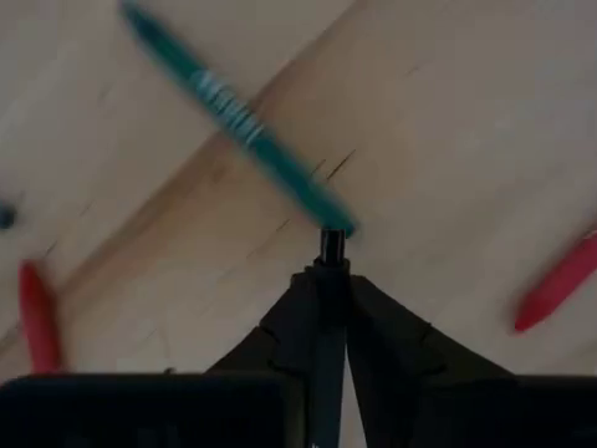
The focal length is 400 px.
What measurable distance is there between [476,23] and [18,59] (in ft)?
0.427

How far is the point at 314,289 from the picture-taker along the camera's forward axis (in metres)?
0.095

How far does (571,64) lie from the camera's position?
11.4 cm

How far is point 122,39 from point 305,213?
0.236 feet

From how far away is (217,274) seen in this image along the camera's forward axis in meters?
0.131

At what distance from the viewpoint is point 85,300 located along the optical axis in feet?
0.437

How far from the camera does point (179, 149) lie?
0.121m

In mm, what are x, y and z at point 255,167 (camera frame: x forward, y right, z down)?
(121, -13, -17)

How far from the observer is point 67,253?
129mm

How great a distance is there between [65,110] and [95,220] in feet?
0.111

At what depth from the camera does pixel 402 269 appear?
13.0cm

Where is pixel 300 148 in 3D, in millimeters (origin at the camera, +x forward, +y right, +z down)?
(120, 1, -22)

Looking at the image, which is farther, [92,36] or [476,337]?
[476,337]

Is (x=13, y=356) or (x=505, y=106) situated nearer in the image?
(x=505, y=106)

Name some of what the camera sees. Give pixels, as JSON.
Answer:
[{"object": "dark pen", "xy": [327, 355]}]

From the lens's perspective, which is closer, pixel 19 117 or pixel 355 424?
pixel 19 117

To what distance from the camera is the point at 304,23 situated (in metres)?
0.112
